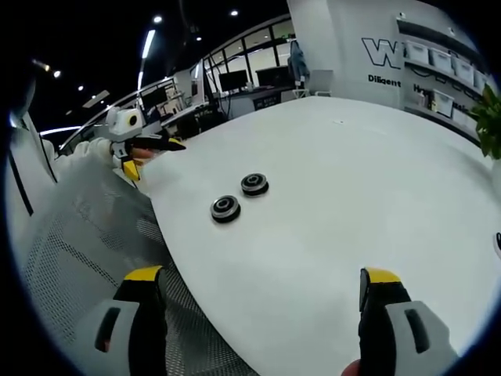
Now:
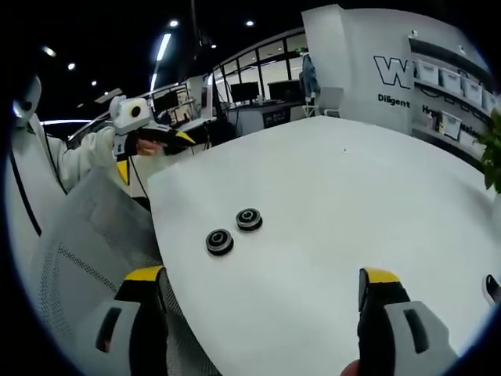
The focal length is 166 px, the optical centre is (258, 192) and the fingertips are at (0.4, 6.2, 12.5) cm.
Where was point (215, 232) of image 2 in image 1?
[220, 199]
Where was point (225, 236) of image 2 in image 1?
[232, 202]
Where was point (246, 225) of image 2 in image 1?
[251, 189]
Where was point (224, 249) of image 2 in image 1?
[230, 216]
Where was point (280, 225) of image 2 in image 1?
[285, 192]
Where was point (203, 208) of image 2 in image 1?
[203, 184]
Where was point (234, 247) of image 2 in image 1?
[241, 212]
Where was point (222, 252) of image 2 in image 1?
[228, 219]
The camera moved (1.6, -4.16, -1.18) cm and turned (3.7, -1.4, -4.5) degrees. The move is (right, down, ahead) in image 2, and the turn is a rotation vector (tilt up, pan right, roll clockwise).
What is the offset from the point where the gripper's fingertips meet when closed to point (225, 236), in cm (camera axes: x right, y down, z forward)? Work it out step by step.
Match in image 1: (232, 202)
Lens distortion: too large to triangulate
Estimated depth ≈ 24.5 cm
Right of the camera ≈ -5.0 cm
Down from the camera ≈ 6.8 cm
From the fingertips = (right, down, depth) - fingertips = (-5.0, 6.8, 24.5) - (0.4, 6.2, 12.5) = (-5.4, 0.6, 12.0) cm
Between the fingers? no
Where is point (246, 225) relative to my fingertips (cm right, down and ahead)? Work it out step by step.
Match in image 1: (251, 189)
Lens distortion: small
Without the rotation = (251, 189) rotated by (-3.7, 1.4, 4.5) degrees = (255, 199)
Disparity in y = 199 - 225 = -26 px
Pixels from centre = 199 - 192 = 7 px
Depth = (focal length × move down - pixels from centre × move ahead) / disparity = (166 × (-4.16) - 7 × (-1.18)) / (-26) = (-690.56 - (-8.26)) / (-26) = -682.3 / (-26) = 26.2 cm
Right of the camera = (x - centre x) × depth / focal length = (246 - 258) × 26.2 / 166 = -1.9 cm
Down from the camera = (y - centre y) × depth / focal length = (225 - 192) × 26.2 / 166 = 5.2 cm
From the fingertips = (right, down, depth) - fingertips = (-1.9, 5.2, 26.2) - (0.4, 6.2, 12.5) = (-2.3, -1.0, 13.7) cm
Between the fingers? no
